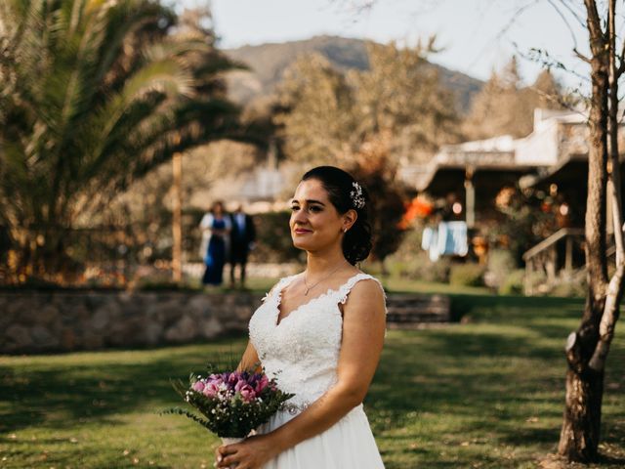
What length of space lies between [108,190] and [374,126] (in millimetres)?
45540

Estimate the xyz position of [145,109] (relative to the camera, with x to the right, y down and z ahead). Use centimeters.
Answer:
(-314, -234, 1585)

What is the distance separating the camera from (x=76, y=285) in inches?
590

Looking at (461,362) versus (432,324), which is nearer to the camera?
(461,362)

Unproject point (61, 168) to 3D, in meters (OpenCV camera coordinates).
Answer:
(-4.54, -1.19, 15.25)

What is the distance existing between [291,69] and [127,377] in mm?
58713

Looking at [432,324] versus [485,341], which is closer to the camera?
[485,341]

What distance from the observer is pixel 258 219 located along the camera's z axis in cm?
2936

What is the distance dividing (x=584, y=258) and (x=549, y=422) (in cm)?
1479

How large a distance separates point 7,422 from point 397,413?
3.90 metres

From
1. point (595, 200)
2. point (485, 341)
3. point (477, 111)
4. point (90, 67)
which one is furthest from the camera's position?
point (477, 111)

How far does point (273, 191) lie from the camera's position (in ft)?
210

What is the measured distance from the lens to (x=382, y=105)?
59312 millimetres

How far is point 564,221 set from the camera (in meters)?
23.9

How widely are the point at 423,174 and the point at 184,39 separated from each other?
25576 mm

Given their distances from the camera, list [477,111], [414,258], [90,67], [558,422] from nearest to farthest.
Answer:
[558,422]
[90,67]
[414,258]
[477,111]

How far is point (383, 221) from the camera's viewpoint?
21.5 metres

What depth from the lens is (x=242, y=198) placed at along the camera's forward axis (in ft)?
207

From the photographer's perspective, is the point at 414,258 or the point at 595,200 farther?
the point at 414,258

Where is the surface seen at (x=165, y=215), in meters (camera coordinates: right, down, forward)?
(-4.80, -0.62, 27.59)

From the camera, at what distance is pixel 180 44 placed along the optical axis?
1641cm

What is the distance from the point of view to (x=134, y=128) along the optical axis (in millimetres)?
16047

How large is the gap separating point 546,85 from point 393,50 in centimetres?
5020
